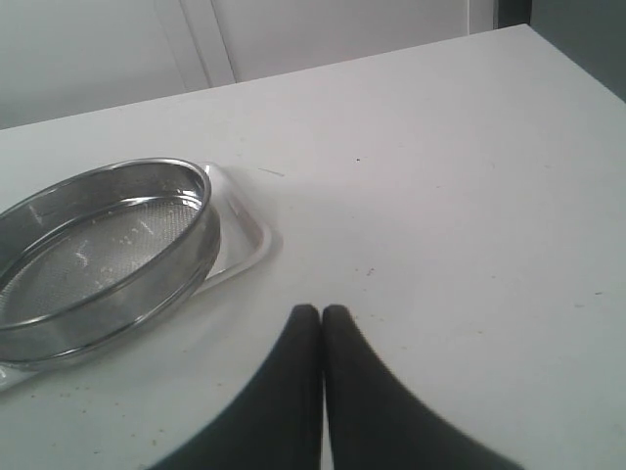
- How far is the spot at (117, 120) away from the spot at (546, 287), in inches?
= 23.3
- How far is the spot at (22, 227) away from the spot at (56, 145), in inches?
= 10.3
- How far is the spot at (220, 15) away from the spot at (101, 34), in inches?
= 10.6
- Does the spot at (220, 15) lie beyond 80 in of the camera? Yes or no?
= No
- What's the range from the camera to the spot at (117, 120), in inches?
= 26.9
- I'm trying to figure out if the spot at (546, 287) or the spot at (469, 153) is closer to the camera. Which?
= spot at (546, 287)
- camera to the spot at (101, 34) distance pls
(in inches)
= 41.9
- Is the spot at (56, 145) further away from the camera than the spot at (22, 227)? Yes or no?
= Yes
